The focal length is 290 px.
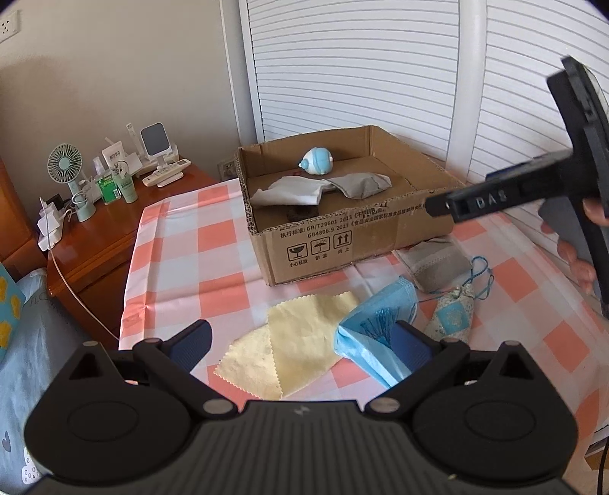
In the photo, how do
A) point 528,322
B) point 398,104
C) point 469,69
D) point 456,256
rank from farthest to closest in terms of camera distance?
point 398,104, point 469,69, point 456,256, point 528,322

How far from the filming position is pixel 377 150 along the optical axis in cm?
46.8

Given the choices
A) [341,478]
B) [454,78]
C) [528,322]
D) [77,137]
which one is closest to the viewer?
[341,478]

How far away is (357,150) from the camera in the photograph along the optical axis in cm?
48.4

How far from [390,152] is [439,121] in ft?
0.550

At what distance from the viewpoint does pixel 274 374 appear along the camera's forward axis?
0.755ft

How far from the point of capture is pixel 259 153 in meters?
0.436

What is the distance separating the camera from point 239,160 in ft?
1.265

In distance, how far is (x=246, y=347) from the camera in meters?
0.250

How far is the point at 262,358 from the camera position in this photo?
9.44 inches

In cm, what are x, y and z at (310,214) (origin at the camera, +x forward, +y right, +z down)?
(34.2, 1.1, -4.9)

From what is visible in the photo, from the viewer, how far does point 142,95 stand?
0.680m

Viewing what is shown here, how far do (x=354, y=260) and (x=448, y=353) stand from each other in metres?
0.232

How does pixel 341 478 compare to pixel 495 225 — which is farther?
pixel 495 225

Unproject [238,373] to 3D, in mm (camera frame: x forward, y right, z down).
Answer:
(233, -56, 106)

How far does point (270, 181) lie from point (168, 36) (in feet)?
2.263

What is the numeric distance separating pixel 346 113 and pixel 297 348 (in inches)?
24.25

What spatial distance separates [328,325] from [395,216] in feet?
0.432

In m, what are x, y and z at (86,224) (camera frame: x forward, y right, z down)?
(0.549, -0.529, -0.074)

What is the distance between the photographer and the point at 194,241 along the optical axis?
37.2cm

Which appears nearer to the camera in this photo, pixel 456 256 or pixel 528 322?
pixel 528 322

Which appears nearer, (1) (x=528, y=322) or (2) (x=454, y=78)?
(1) (x=528, y=322)

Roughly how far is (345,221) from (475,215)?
132 millimetres
